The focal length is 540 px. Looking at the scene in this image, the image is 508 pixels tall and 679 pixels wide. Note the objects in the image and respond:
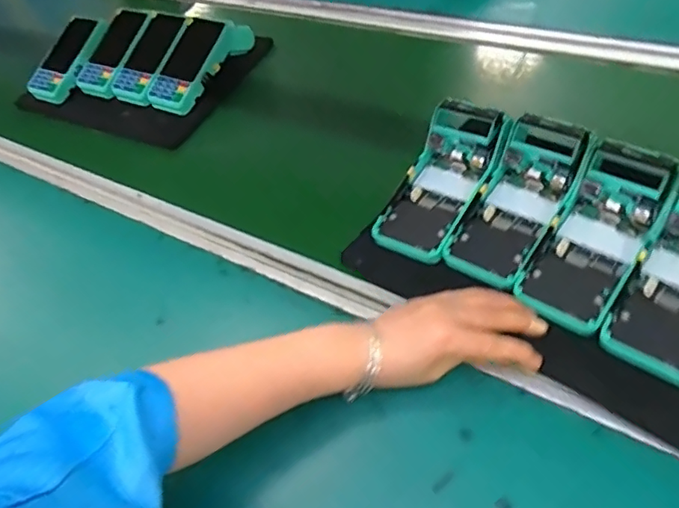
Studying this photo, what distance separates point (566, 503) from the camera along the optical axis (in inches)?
15.53

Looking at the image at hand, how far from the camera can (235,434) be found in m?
0.419

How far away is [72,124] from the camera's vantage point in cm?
76.1

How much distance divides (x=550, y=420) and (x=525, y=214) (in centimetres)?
19.8

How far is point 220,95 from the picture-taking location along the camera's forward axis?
30.41 inches

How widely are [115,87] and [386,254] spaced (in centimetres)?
50.5

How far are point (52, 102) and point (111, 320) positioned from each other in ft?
1.131

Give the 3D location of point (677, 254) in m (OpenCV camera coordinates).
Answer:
(0.289, 0.000, 0.466)

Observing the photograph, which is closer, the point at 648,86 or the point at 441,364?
the point at 441,364

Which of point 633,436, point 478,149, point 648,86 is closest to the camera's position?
point 633,436

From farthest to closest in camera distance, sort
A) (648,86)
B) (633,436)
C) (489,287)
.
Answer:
(648,86)
(489,287)
(633,436)

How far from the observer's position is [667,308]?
0.434 meters

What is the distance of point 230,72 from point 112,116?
0.579 feet

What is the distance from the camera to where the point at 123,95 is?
784mm

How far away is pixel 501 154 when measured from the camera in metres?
0.539

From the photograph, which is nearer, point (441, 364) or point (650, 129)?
point (441, 364)

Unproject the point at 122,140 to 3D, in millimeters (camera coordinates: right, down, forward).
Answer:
(-290, -151, 726)

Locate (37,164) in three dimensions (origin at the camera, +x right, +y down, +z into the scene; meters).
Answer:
(-0.374, -0.111, 0.673)

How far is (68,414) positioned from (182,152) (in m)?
0.441

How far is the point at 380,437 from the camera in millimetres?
428

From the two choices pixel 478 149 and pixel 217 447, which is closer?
pixel 217 447

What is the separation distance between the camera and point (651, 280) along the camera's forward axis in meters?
0.451

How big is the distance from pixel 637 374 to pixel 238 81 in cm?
62.9
